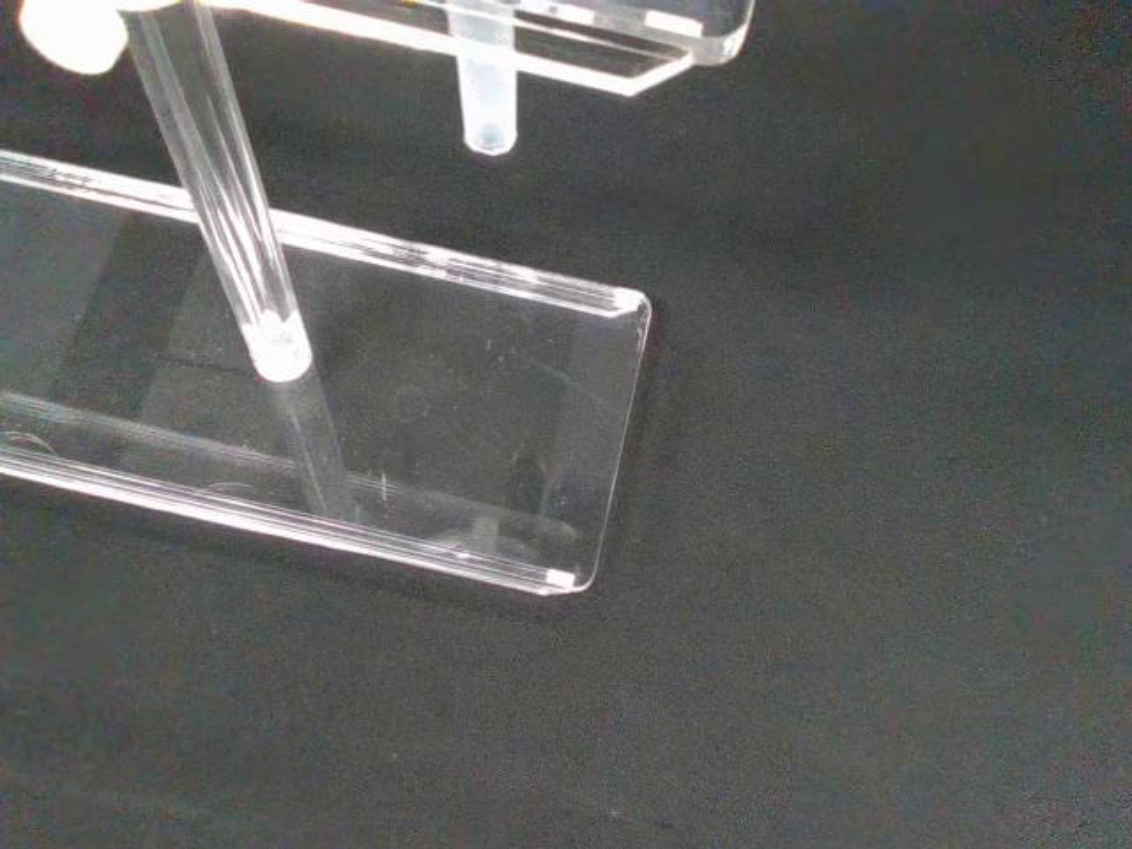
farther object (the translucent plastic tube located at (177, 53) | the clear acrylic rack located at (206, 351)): The clear acrylic rack
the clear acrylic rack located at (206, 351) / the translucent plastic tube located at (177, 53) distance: 130 mm
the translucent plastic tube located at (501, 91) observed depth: 194 mm
